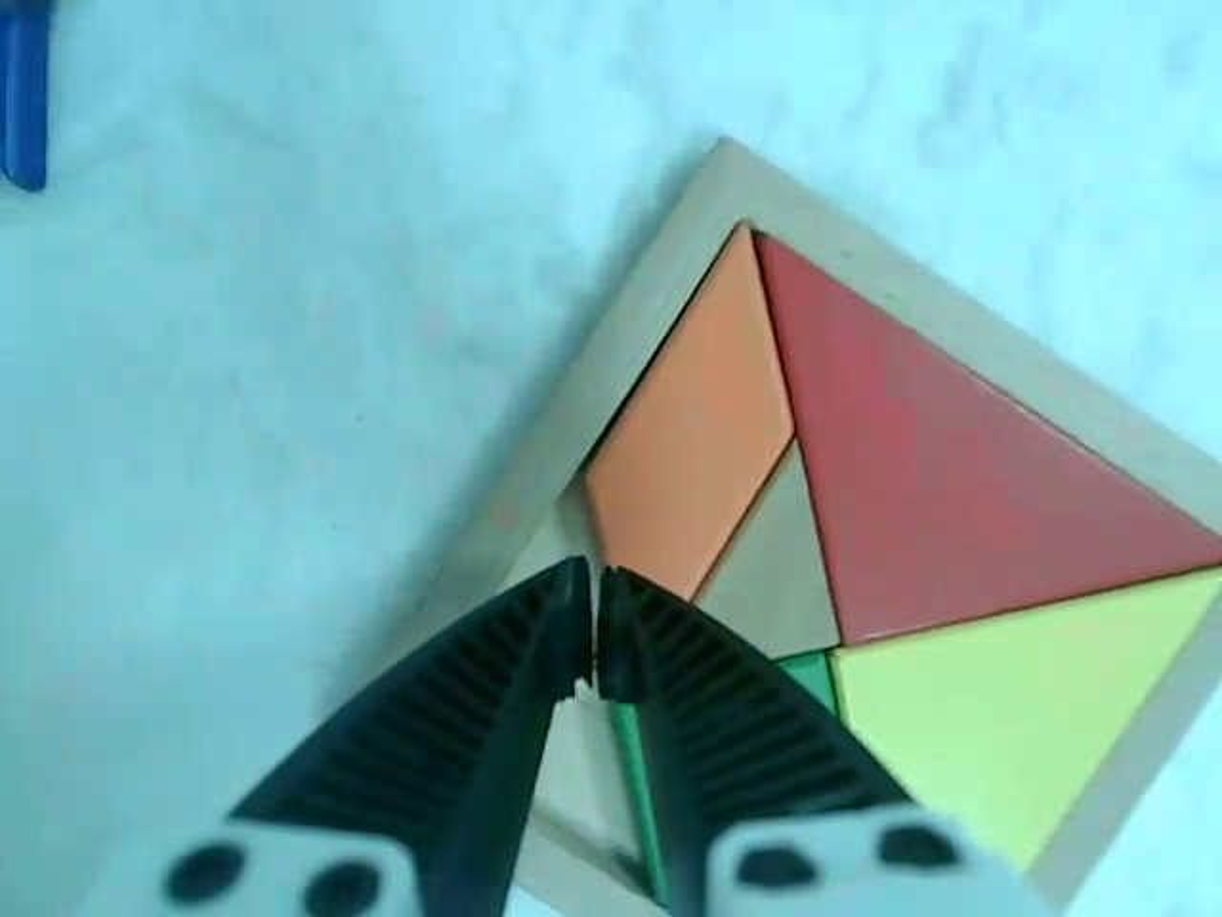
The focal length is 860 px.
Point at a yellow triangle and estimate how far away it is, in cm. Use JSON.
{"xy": [1011, 705], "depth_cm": 14.1}
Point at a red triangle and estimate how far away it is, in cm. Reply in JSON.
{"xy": [938, 440], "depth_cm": 13.7}
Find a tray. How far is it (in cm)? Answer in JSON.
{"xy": [659, 297], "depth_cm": 13.5}
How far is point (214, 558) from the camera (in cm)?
13.9
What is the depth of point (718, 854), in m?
0.072
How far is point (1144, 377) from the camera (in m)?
0.147
